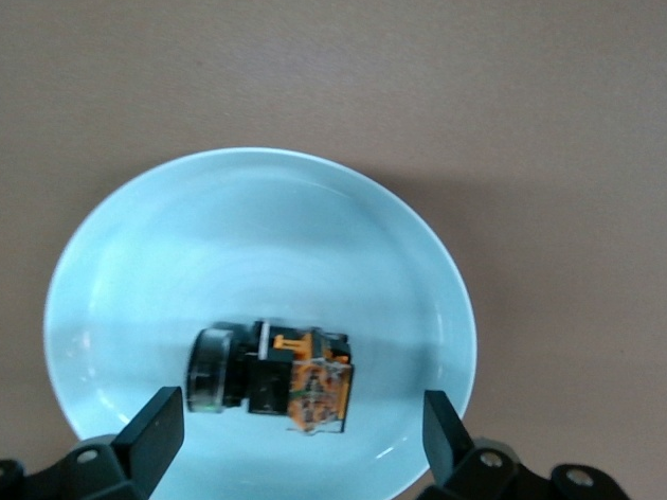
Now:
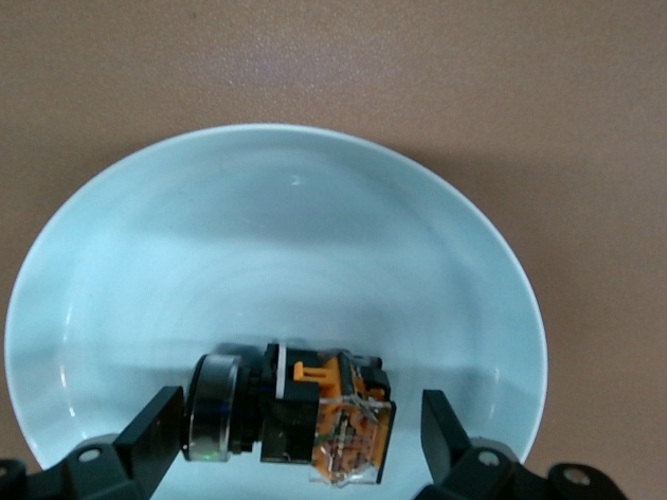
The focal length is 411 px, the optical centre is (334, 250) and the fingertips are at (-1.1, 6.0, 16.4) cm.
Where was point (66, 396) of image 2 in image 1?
[89, 363]
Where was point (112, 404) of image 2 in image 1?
[126, 369]
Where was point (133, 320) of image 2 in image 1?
[146, 302]
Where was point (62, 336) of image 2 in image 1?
[88, 315]
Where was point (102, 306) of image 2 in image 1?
[121, 291]
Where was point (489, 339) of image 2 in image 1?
[434, 322]
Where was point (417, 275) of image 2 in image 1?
[377, 269]
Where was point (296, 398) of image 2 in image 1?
[275, 360]
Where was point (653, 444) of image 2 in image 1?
[570, 405]
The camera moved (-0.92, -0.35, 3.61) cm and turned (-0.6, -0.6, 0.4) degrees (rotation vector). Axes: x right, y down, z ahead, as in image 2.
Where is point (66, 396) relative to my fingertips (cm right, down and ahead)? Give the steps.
Match in image 1: (89, 363)
Lens distortion: small
With the camera's turn undone = (89, 363) rotated by (0.6, 0.6, -0.4) degrees = (96, 359)
Parallax in y = 359 - 396 = -37 px
Pixels from centre = 359 - 250 = 109 px
Depth = (focal length * move down - pixels from centre * move ahead) / parallax = (411 * (-0.35) - 109 * 3.61) / (-37) = (-143.85 - 393.49) / (-37) = -537.34 / (-37) = 14.5 cm
Right of the camera: about -9.6 cm
Down from the camera: about 5.2 cm
Offset = (right, down, depth) - fingertips = (-9.6, 5.2, 14.5) - (-1.1, 6.0, 16.4) = (-8.5, -0.8, -1.9) cm
Would the fingertips close on that exact spot? no
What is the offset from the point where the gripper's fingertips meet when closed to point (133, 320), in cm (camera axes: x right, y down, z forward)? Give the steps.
Match in image 1: (146, 302)
Lens distortion: small
With the camera's turn undone = (146, 302) rotated by (0.6, 0.6, -0.4) degrees = (152, 299)
Parallax in y = 299 - 320 = -21 px
Pixels from centre = 299 - 250 = 49 px
Depth = (focal length * move down - pixels from centre * move ahead) / parallax = (411 * (-0.35) - 49 * 3.61) / (-21) = (-143.85 - 176.89) / (-21) = -320.74 / (-21) = 15.3 cm
Right of the camera = (x - centre x) * depth / focal length = (133 - 334) * 15.3 / 411 = -7.5 cm
Down from the camera = (y - centre y) * depth / focal length = (320 - 250) * 15.3 / 411 = 2.6 cm
Offset = (right, down, depth) - fingertips = (-7.5, 2.6, 15.3) - (-1.1, 6.0, 16.4) = (-6.4, -3.4, -1.1) cm
Would the fingertips close on that exact spot? no
